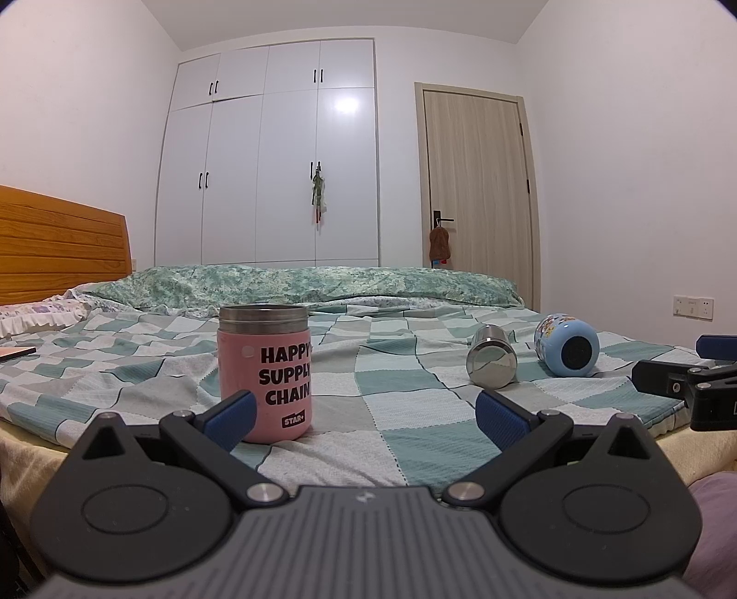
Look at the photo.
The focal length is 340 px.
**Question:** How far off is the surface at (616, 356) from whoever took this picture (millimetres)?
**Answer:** About 440mm.

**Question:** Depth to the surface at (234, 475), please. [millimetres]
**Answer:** About 65mm.

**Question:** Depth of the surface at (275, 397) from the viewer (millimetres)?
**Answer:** About 260mm.

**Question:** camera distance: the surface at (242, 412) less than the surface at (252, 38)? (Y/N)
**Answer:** Y.

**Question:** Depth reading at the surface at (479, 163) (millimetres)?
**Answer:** About 2345mm.

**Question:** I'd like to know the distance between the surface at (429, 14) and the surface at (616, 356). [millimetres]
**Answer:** About 2956mm.

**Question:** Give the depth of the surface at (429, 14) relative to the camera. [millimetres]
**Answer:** About 2031mm.

